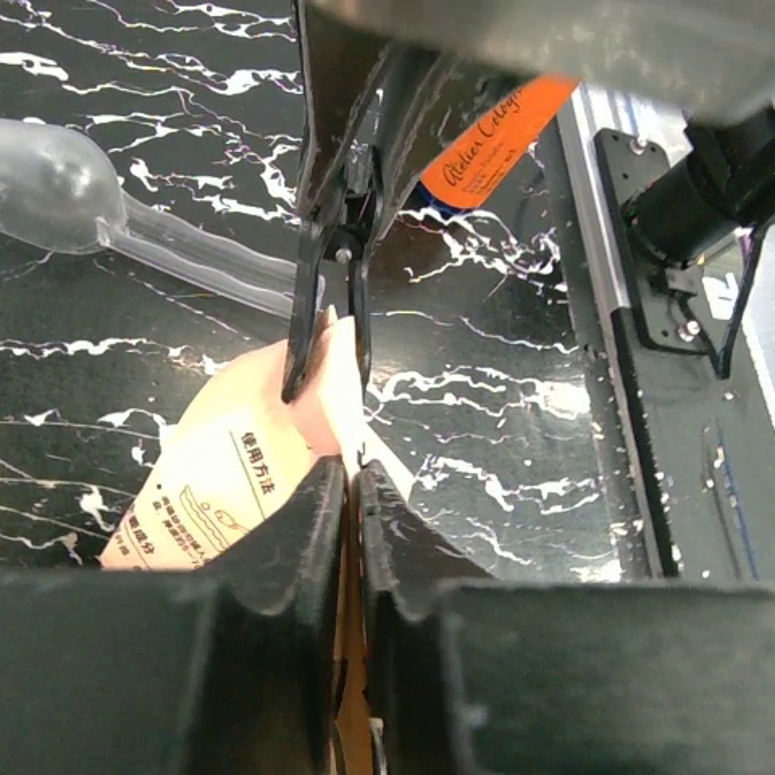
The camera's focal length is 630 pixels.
Query: What distance lies between the translucent scoop at <37, 184> and the tips of the gripper, in inches? Round it. Leave out the unit.
Result: 10
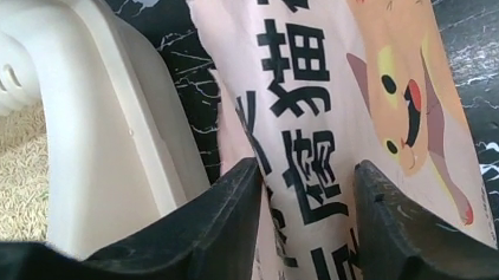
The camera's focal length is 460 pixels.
Query: What distance lies between the litter box at <25, 44> and the tips of the gripper, in inches? Round it. Leave out the unit.
Result: 8
